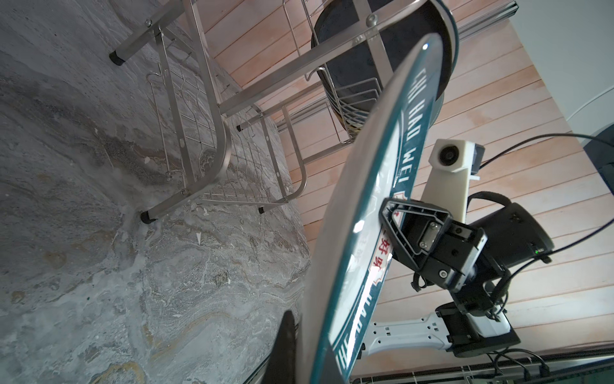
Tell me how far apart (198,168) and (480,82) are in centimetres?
99.8

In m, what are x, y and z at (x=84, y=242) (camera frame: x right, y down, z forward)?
(-0.219, 0.042, 0.218)

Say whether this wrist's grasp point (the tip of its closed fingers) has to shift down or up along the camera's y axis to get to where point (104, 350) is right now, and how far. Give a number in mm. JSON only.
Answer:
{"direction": "down", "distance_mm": 86}

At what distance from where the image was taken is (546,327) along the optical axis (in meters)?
0.650

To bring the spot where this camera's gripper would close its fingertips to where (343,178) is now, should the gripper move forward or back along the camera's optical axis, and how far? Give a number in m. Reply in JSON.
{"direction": "back", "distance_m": 0.017}

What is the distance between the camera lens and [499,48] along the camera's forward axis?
781mm

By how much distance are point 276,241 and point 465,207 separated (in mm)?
460

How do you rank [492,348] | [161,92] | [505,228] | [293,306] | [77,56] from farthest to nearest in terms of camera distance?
[293,306]
[492,348]
[161,92]
[77,56]
[505,228]

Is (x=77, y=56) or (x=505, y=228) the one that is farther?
(x=77, y=56)

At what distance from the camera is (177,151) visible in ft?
1.225

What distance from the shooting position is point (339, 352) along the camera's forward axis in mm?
147

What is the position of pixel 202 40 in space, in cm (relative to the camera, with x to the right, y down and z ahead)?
(-11.9, -17.8, 26.0)

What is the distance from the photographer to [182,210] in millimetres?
343

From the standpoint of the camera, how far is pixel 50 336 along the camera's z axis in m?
0.177

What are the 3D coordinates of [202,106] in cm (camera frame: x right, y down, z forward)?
(-22.2, -19.4, 48.7)

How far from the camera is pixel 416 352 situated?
743 mm

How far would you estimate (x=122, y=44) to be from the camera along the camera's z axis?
302 mm

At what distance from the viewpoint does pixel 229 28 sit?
579 mm

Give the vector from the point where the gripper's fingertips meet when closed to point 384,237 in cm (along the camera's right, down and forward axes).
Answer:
(8.1, -1.5, 11.2)

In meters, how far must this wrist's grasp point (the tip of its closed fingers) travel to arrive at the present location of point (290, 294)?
0.526

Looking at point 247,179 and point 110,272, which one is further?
point 247,179

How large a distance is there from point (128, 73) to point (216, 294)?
35.1cm

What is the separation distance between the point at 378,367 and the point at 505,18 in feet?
4.155

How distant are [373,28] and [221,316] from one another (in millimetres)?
405

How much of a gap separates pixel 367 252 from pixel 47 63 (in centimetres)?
38.9

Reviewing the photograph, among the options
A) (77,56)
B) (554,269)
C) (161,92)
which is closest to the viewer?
(77,56)

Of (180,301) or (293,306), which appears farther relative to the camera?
(293,306)
